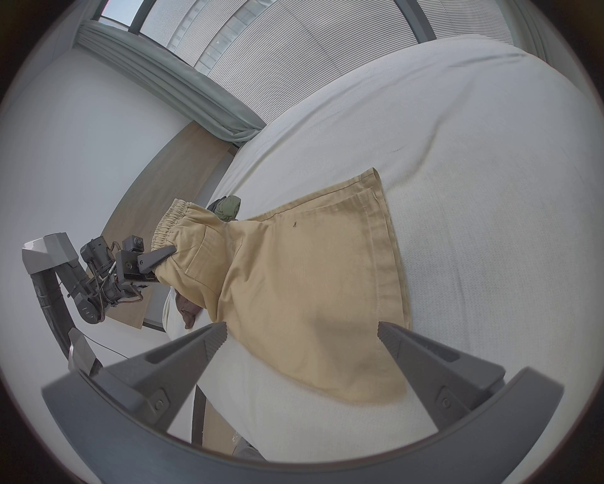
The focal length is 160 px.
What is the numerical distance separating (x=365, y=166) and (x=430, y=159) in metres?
0.10

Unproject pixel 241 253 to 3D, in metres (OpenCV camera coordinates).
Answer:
(-0.103, 0.019, 0.275)

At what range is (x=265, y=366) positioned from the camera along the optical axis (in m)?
0.18

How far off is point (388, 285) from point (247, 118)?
1.42 meters

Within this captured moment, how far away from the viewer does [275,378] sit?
0.547 feet

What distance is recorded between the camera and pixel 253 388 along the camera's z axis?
176 millimetres

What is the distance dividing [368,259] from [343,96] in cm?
60.5

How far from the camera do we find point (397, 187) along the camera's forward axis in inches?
7.14

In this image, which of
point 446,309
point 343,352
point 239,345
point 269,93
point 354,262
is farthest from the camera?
point 269,93

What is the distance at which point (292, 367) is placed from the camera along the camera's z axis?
0.16 m

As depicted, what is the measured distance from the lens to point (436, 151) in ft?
0.52

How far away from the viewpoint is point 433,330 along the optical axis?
0.331 feet

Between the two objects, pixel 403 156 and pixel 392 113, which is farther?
pixel 392 113

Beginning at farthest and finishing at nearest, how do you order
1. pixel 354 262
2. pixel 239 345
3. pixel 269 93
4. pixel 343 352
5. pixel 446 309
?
pixel 269 93 → pixel 239 345 → pixel 354 262 → pixel 343 352 → pixel 446 309

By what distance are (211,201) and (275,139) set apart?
19.92 inches

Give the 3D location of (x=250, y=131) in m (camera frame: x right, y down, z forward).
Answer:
(-0.397, -0.875, 1.100)

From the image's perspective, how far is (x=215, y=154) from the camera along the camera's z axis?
108.2 cm

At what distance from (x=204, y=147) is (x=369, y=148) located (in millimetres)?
1283

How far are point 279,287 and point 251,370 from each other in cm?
13.1

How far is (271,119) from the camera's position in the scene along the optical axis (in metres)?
1.11

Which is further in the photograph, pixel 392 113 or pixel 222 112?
pixel 222 112

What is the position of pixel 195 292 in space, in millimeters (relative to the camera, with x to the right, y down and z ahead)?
(-168, 78, 226)

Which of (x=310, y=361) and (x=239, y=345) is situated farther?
(x=239, y=345)
